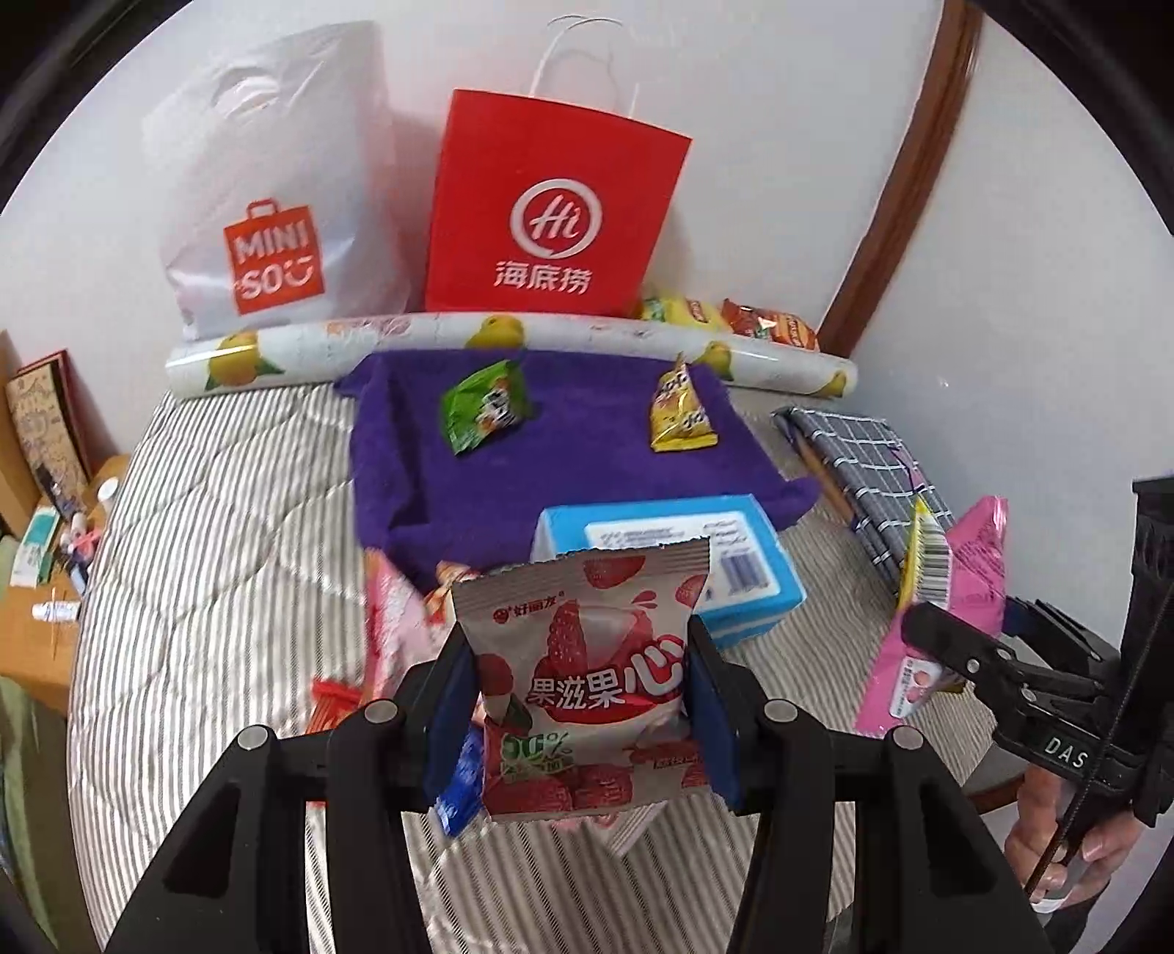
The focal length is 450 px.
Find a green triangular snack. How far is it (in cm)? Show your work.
Position in the image: (485, 408)
Edge pixels: (442, 429), (524, 382)
Span in the image = √((524 − 442)² + (429 − 382)²) = 95 px
True span ≈ 7.3 cm
Distance = focal length × true span ÷ span in the image = 450 × 7.3 ÷ 95 = 34.6 cm
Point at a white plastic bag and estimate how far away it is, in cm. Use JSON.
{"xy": [272, 199], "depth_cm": 23.0}
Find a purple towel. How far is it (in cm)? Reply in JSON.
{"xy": [573, 470], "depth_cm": 36.3}
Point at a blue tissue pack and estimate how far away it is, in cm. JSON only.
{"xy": [748, 565], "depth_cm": 26.4}
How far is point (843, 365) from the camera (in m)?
0.575
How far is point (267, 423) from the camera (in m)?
0.320
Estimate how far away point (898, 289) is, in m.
0.574
